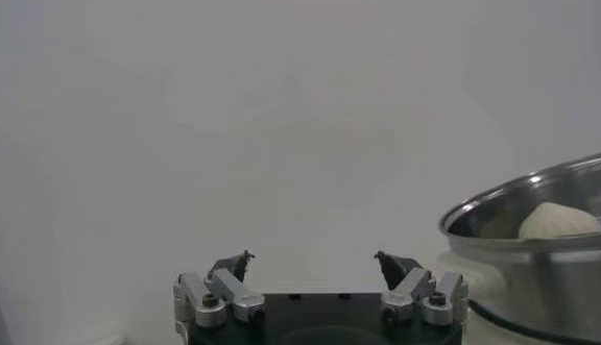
(1) Could you estimate how far the spot at x=169, y=103 is from the camera (cm)?
Solution: 65.5
(2) Which is nearer to the camera, would you say: the spot at x=309, y=67 or the spot at x=580, y=243?
Solution: spot at x=580, y=243
(3) i need the depth for the spot at x=113, y=7
[cm]
Solution: 65.2
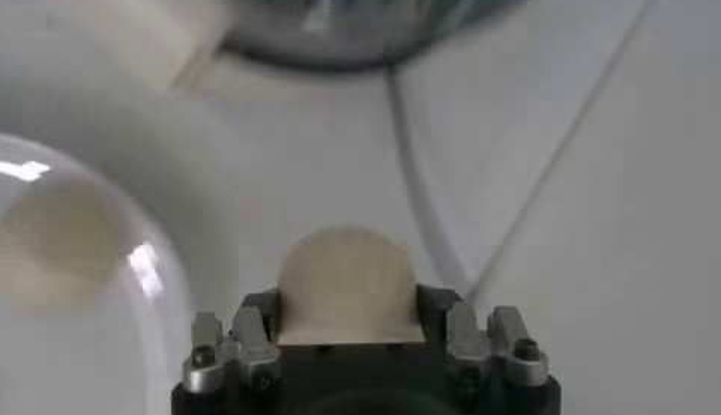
(4) Could you estimate how far the spot at x=329, y=318 is from the camera (cm)?
Solution: 20.8
(5) Which is nearer to the camera, would you say: the spot at x=149, y=48 or the spot at x=530, y=259?
Solution: spot at x=149, y=48
(6) i need the depth for the spot at x=567, y=172
[cm]
Solution: 54.4
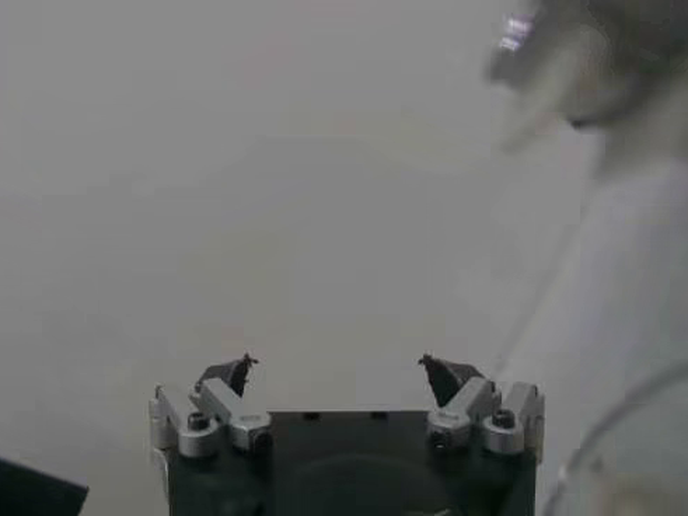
(7) Could you estimate how far the spot at x=25, y=215 is from the camera (cm)?
Solution: 63.0
(8) Which is nearer to the camera, would you say: the spot at x=324, y=164 or the spot at x=617, y=349?
Solution: spot at x=617, y=349
(9) i need the depth for the spot at x=676, y=337
[cm]
Solution: 34.2
